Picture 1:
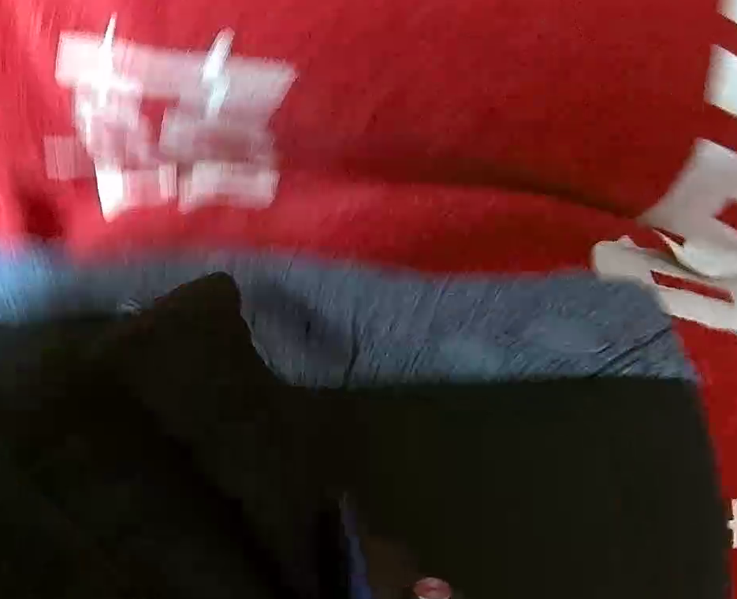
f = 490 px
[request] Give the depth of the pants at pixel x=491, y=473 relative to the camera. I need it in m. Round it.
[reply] 0.18
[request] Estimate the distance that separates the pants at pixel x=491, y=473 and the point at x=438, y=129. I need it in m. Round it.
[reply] 0.16
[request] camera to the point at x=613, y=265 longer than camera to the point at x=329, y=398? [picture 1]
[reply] Yes.
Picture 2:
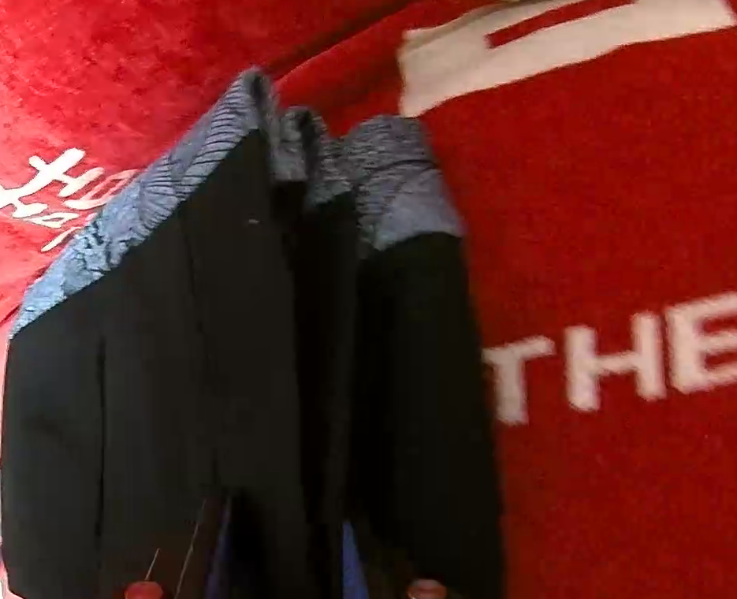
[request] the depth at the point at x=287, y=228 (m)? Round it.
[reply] 0.14
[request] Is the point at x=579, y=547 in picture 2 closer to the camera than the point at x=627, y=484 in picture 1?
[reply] Yes.
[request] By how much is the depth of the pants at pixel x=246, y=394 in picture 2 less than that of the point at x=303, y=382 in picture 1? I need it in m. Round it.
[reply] 0.06
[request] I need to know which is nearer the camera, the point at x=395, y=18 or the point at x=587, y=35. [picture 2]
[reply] point at x=587, y=35
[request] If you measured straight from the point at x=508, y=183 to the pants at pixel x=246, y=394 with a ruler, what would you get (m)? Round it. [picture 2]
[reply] 0.12
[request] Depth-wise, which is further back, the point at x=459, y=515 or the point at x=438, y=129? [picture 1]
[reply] point at x=438, y=129
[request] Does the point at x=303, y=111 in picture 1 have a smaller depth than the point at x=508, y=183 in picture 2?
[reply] No.
